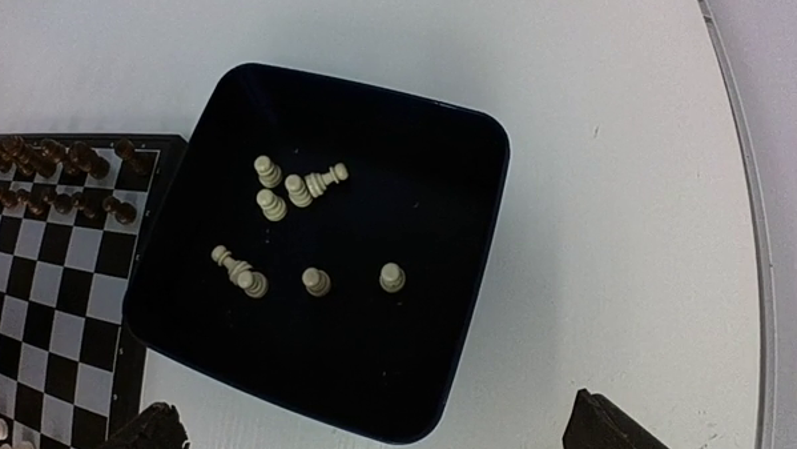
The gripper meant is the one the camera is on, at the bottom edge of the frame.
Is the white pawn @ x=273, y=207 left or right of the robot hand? Left for the white pawn @ x=273, y=207.
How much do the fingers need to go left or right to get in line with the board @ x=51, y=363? Just about 23.3 cm left.
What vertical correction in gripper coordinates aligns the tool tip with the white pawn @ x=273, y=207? It's 4.1 cm down in the gripper's frame.
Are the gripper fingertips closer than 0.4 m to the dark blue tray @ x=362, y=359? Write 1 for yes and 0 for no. 1
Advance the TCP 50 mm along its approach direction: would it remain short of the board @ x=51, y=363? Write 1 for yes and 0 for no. 1
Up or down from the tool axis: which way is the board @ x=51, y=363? Go down.
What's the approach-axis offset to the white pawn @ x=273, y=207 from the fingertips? 19.2 cm from the fingertips.
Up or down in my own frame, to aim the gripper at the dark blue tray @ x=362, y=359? It's down in the gripper's frame.
